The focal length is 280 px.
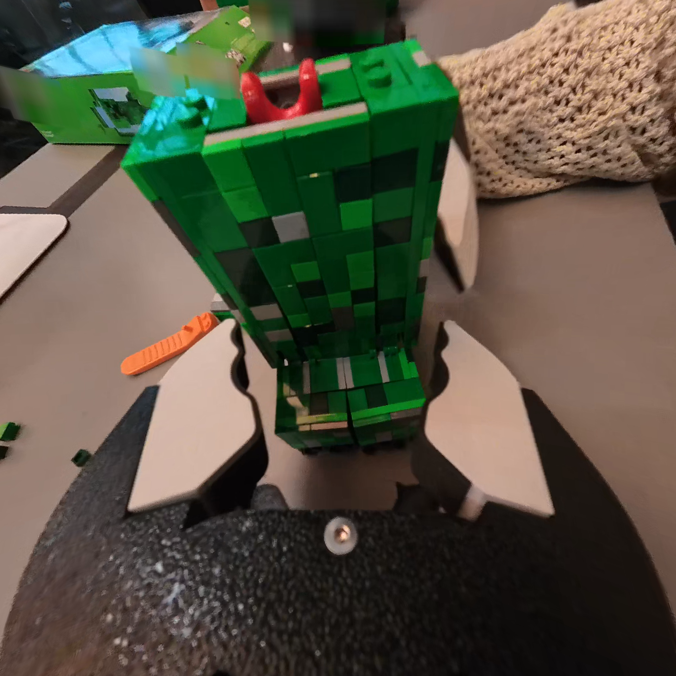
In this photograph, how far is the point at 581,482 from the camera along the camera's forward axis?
6.2cm

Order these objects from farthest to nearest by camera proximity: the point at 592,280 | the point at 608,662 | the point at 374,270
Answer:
the point at 592,280 → the point at 374,270 → the point at 608,662

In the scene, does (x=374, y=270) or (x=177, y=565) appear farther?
(x=374, y=270)

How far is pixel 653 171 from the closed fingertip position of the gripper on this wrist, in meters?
0.275

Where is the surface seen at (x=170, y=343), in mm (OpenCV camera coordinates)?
(-122, 4, 207)

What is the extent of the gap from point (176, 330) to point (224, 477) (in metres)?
0.189

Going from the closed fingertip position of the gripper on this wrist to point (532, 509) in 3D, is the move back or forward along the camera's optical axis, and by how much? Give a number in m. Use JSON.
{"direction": "back", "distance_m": 0.087}

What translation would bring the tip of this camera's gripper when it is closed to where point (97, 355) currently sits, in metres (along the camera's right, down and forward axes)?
(-0.186, 0.023, 0.075)

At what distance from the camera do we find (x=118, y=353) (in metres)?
0.217

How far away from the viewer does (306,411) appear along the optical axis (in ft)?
0.405

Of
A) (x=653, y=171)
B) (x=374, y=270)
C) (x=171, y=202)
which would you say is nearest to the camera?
(x=171, y=202)

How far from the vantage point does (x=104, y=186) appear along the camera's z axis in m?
0.351

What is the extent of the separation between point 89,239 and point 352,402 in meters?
0.346

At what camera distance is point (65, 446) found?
184 millimetres

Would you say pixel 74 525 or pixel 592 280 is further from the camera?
pixel 592 280

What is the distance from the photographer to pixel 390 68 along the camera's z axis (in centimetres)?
6.1

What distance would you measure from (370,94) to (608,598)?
9.9 centimetres

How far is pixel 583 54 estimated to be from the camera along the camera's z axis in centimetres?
18.2

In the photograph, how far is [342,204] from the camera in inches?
2.71

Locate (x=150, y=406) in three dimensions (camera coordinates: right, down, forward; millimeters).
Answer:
(-52, 19, 79)

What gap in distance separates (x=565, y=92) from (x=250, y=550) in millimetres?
298

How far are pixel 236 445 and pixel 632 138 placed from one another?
1.018 ft

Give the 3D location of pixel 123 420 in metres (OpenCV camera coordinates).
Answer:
(-0.057, 0.022, 0.075)

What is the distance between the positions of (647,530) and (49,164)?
69.9 cm

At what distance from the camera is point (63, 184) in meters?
0.369

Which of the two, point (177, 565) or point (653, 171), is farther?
point (653, 171)

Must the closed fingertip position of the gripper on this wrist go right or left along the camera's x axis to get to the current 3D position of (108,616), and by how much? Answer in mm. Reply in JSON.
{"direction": "left", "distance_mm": 34}
